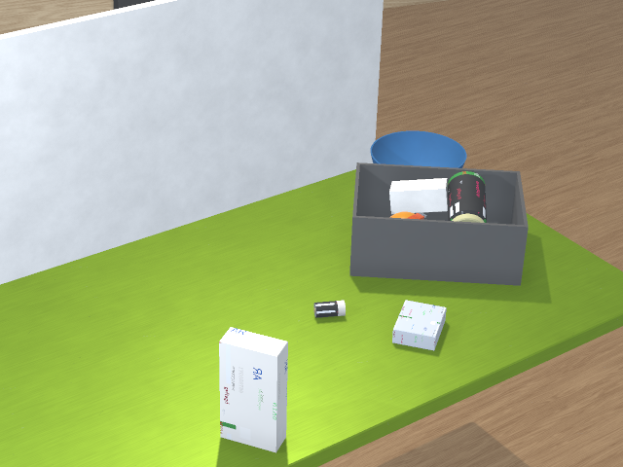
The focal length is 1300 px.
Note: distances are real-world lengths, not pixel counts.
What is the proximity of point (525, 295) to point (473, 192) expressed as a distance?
0.669ft

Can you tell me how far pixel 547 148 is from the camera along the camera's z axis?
4.304 meters

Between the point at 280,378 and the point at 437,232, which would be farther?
the point at 437,232

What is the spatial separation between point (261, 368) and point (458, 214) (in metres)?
0.599

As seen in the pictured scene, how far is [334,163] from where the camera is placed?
2821 mm

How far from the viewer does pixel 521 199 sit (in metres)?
2.295

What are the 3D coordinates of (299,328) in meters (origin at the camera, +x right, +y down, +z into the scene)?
(-0.020, 0.157, 2.150)

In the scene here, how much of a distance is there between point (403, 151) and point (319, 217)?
0.276m

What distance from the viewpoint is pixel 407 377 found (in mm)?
2045

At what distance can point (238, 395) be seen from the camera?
1.855 metres

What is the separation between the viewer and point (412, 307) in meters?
2.160

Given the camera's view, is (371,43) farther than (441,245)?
Yes

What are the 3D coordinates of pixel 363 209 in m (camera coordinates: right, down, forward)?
(0.098, -0.045, 2.443)

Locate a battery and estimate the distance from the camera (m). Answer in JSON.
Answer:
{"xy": [329, 308], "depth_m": 2.165}

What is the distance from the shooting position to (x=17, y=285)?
2237 millimetres

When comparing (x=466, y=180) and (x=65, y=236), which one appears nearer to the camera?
(x=466, y=180)

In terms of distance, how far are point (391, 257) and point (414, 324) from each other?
182 mm

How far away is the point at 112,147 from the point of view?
245.4cm
